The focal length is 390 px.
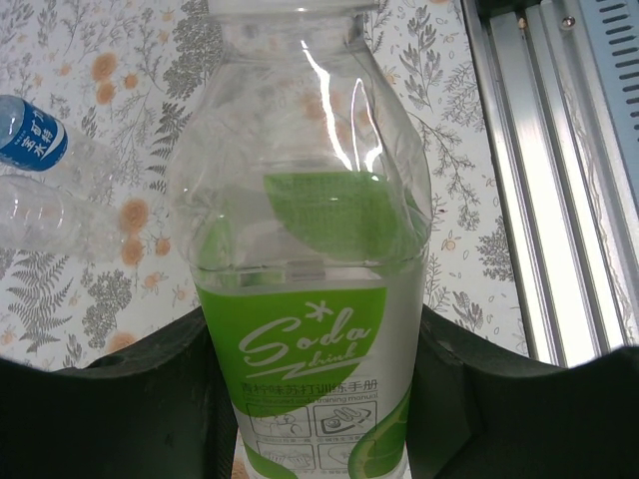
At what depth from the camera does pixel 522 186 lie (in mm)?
321

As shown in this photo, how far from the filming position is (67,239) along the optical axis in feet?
1.226

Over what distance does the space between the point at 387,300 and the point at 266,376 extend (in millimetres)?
33

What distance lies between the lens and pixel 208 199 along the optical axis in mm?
84

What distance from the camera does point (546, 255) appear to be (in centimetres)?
30.6

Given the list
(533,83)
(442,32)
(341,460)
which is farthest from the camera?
(442,32)

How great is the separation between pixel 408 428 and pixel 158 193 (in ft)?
1.287

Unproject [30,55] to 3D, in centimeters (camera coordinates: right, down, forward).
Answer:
(-40.1, -26.0, 54.5)

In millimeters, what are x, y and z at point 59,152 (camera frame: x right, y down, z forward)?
(-253, -87, 382)

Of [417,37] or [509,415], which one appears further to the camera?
[417,37]

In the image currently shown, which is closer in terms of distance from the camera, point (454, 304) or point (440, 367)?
point (440, 367)

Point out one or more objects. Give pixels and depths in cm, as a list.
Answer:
- green-labelled bottle [311, 300]: 7.8 cm

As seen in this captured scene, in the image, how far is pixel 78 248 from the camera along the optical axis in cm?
40.0

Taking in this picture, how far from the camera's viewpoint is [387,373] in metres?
0.090

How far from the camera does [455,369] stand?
0.070 m

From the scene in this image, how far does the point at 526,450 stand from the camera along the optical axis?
0.170 feet

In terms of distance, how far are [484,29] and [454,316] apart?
0.866 feet

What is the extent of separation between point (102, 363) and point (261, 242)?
39 millimetres
